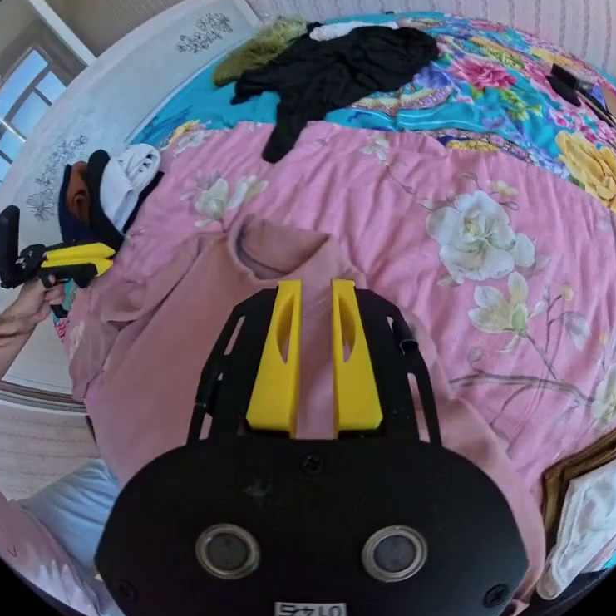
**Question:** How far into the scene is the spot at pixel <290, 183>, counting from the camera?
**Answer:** roughly 319 millimeters

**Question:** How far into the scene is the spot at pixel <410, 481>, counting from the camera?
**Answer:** roughly 43 millimeters

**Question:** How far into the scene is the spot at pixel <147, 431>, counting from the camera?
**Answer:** roughly 318 millimeters

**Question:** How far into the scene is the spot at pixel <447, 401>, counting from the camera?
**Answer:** roughly 183 millimeters

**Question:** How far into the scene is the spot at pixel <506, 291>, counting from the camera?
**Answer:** roughly 187 millimeters

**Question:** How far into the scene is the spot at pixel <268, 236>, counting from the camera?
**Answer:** roughly 293 millimeters

